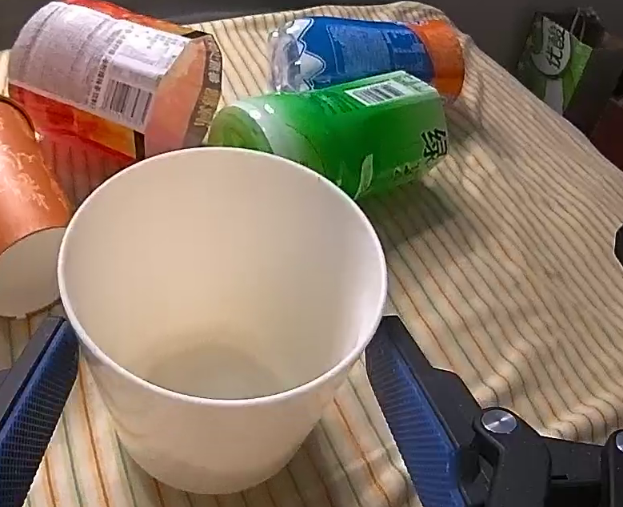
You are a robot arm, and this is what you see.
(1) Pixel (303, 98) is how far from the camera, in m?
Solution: 0.215 meters
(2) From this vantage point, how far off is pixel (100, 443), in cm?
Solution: 15.9 centimeters
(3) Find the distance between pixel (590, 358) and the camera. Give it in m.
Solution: 0.224 meters
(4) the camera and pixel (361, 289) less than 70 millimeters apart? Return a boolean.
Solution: false
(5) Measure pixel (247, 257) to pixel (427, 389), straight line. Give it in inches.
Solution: 3.1 inches
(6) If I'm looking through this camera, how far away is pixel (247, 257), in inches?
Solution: 6.0 inches
